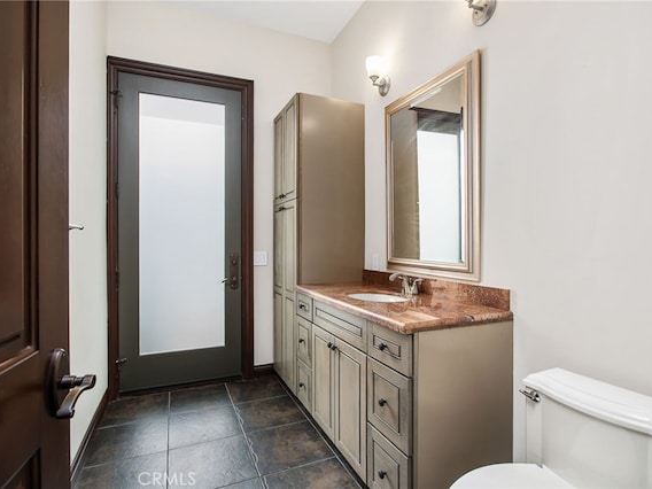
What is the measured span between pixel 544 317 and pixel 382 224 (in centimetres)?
128

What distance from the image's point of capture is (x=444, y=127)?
1979 mm

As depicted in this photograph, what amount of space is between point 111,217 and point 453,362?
2497mm

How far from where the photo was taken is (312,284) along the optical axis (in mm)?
2636

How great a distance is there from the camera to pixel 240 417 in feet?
7.89

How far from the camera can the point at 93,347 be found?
2185 mm

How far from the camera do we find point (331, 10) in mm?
2897

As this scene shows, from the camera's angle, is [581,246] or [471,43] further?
[471,43]

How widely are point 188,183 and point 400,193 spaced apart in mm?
1702

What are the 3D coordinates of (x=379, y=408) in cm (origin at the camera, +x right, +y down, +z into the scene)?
(23, 72, 158)

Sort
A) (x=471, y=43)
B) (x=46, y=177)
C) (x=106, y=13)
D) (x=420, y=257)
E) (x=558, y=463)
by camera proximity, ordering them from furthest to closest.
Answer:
(x=106, y=13) > (x=420, y=257) > (x=471, y=43) > (x=558, y=463) > (x=46, y=177)

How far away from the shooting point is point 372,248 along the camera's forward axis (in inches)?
106

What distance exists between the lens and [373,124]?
266 centimetres

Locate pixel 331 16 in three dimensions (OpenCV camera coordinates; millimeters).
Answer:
(43, -1883, 2971)

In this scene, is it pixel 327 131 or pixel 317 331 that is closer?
pixel 317 331

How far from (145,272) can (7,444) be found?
2471mm

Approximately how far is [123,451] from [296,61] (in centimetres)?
321

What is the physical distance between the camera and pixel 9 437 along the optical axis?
53 centimetres

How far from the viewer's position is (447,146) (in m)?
1.97

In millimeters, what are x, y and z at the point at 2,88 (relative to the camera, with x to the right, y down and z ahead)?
(-470, -226, 522)

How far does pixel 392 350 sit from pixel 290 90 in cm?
261

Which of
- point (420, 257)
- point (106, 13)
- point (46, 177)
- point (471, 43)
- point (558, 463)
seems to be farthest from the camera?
point (106, 13)

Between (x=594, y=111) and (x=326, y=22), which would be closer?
(x=594, y=111)
